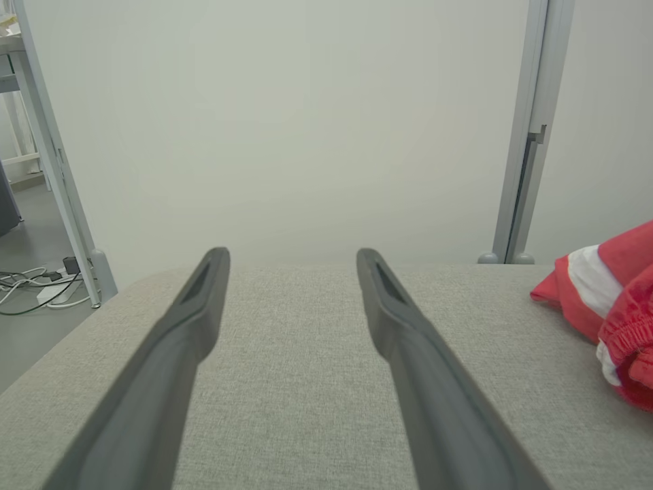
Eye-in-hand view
point <347, 229> camera distance: 29.3 in
point <43, 458>-point <80, 381> closer to camera: point <43, 458>
point <202, 232> camera depth: 30.8 in
range point <377, 412> to point <80, 381>: 10.4 in
nearer item, point <252, 342> vs point <377, 412>: point <377, 412>
